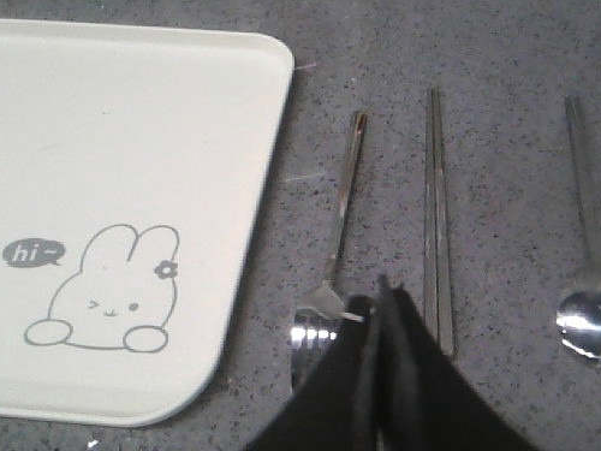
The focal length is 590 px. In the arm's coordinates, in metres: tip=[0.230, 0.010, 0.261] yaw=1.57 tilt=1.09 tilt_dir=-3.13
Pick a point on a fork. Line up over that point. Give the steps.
Fork: at (319, 314)
Spot straight below the gripper: below the image
Error right in the image: about -0.034 m
Error up in the image: about 0.088 m
Image right, in the arm's axes = (cos(yaw), sin(yaw)) = (cos(1.57), sin(1.57)) = (0.001, 1.000)
Image up, in the arm's axes = (-sin(yaw), cos(yaw)) = (-1.000, 0.001)
Move = error right * image right + error up * image up = -0.034 * (0.001, 1.000) + 0.088 * (-1.000, 0.001) = (-0.088, -0.034) m
Target = tip + move = (0.230, 0.010) + (-0.088, -0.034) = (0.142, -0.024) m
Length of the move = sqrt((-0.088)^2 + (-0.034)^2) = 0.094 m
Already lined up (within 0.02 m)? 0.094 >= 0.02, so no
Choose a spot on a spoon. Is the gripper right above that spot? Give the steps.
Spoon: at (596, 310)
Spot straight below the gripper: below the image
Error right in the image: about 0.100 m
Error up in the image: about 0.089 m
Image right, in the arm's axes = (cos(yaw), sin(yaw)) = (cos(1.57), sin(1.57)) = (0.001, 1.000)
Image up, in the arm's axes = (-sin(yaw), cos(yaw)) = (-1.000, 0.001)
Move = error right * image right + error up * image up = 0.100 * (0.001, 1.000) + 0.089 * (-1.000, 0.001) = (-0.089, 0.100) m
Target = tip + move = (0.230, 0.010) + (-0.089, 0.100) = (0.141, 0.110) m
Length of the move = sqrt((-0.089)^2 + 0.100^2) = 0.134 m
Lined up (within 0.02 m)? 0.134 >= 0.02, so no
